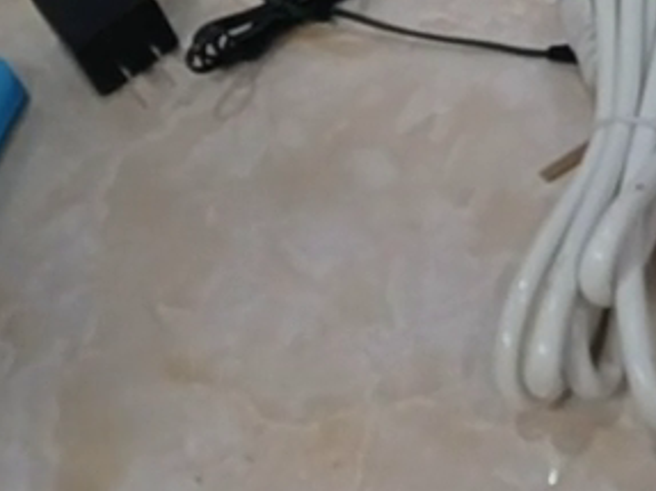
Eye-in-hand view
I need the actual distance from pixel (x=222, y=391) to pixel (x=398, y=53), not the on-screen one. Use centimetres.

Just about 13.0 cm.

Pixel (x=170, y=204) or pixel (x=627, y=186): which one is farther away from the camera?

Pixel (x=170, y=204) lies farther out.

pixel (x=401, y=97) further from lens than pixel (x=446, y=400)

Yes.

How far from the camera would you say pixel (x=398, y=53) is (centimetres)?

It's roughly 38.6 cm from the lens.

